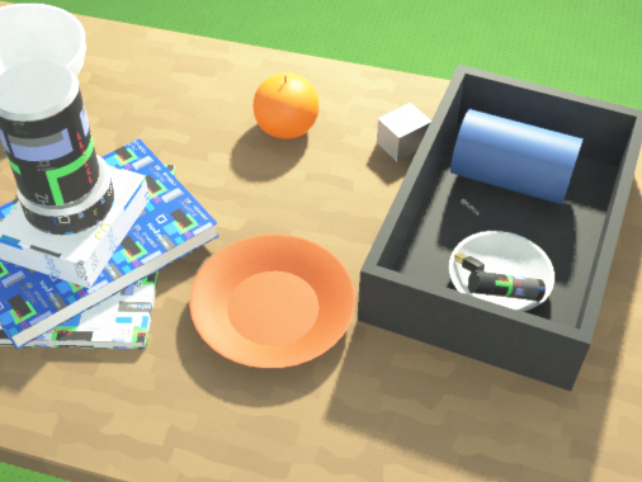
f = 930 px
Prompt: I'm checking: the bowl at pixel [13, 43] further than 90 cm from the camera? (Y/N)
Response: Y

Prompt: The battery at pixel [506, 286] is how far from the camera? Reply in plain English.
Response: Seen from the camera, the battery at pixel [506, 286] lies at a depth of 83.1 cm.

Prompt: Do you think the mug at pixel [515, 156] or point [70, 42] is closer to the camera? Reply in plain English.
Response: Of the mug at pixel [515, 156] and point [70, 42], the lower depth value goes to the mug at pixel [515, 156].

